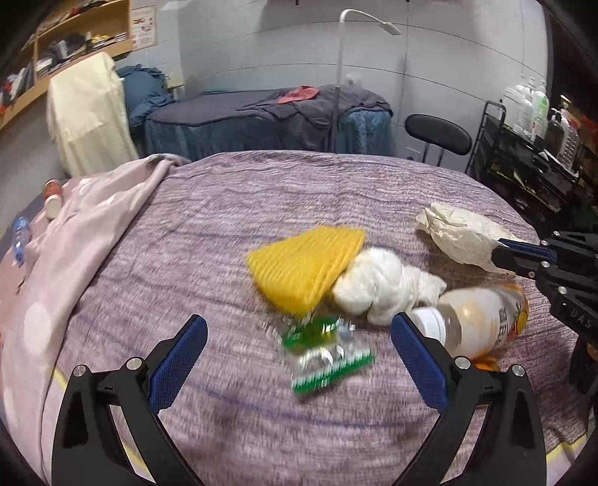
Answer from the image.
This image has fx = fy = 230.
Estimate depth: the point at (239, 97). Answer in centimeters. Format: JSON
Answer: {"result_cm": 102.5}
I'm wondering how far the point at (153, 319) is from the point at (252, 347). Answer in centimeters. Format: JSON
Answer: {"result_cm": 10.8}
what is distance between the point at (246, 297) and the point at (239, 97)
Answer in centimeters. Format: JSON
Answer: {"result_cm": 124.7}
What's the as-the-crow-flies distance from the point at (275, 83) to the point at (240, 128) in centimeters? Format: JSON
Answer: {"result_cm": 92.4}
